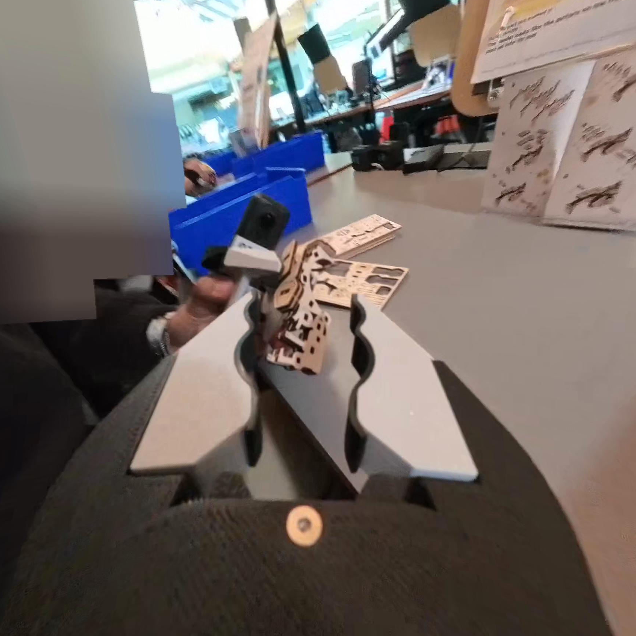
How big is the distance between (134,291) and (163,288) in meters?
0.77

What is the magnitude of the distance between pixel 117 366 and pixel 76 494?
33.3 centimetres

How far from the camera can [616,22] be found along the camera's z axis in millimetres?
320

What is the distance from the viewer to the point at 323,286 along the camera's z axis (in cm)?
40.2

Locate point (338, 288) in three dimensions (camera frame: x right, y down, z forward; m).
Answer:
(0.025, -0.039, 0.391)

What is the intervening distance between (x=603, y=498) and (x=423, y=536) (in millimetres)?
186

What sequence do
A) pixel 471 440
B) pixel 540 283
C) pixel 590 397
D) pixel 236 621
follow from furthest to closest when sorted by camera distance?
pixel 540 283
pixel 590 397
pixel 471 440
pixel 236 621

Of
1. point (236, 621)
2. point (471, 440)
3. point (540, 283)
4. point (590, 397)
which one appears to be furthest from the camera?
point (540, 283)

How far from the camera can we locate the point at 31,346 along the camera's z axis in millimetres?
245

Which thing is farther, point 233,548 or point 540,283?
point 540,283

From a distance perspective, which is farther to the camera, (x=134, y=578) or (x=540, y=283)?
(x=540, y=283)

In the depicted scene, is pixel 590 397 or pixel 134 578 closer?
pixel 134 578

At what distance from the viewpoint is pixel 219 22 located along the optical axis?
15.872 ft

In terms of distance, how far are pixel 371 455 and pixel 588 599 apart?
0.04m

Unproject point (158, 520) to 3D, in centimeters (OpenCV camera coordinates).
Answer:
(-2.7, 3.4, 4.9)

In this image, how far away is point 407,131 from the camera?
0.77 m

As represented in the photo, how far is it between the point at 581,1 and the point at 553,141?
13.6 centimetres

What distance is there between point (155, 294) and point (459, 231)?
1026 millimetres

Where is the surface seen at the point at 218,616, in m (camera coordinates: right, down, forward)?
(-0.014, 0.041, 0.040)

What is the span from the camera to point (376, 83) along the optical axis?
2.75m

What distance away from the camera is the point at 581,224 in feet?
1.17

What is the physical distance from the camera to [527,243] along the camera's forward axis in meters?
0.37

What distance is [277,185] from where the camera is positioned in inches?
22.16
